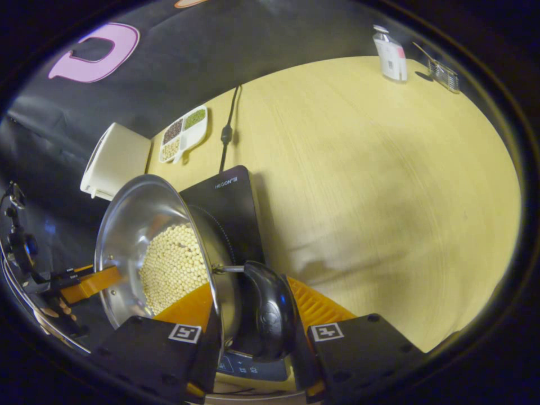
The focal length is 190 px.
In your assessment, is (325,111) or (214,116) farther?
(214,116)

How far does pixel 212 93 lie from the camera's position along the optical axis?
393 mm

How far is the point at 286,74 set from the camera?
341 millimetres

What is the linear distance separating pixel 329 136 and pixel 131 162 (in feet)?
1.56

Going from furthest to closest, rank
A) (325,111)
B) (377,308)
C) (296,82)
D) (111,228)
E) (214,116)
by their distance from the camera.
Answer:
(214,116)
(296,82)
(325,111)
(111,228)
(377,308)

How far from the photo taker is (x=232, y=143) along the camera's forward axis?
317mm

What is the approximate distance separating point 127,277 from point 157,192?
190mm

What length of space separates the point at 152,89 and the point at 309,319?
0.58 meters

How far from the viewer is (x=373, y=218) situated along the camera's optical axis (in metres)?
0.19

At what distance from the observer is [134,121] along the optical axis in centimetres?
38.8

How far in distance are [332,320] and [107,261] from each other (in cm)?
33.4

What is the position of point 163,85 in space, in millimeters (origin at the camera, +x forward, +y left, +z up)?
(313, 266, 356)

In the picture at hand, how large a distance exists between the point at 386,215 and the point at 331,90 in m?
0.28

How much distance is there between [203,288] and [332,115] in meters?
0.32

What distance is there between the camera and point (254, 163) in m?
0.28

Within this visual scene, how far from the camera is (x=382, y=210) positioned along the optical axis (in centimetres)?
19.1

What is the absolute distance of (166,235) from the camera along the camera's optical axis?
0.22 meters

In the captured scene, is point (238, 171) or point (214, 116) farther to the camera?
point (214, 116)

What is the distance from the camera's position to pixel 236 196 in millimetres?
214

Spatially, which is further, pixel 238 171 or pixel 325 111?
pixel 325 111

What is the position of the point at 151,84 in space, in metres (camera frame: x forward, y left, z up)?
(0.298, 0.299, 0.362)

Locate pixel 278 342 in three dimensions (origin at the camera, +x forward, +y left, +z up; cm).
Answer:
(7.1, -0.7, -8.7)

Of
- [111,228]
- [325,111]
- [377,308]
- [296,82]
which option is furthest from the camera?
[296,82]
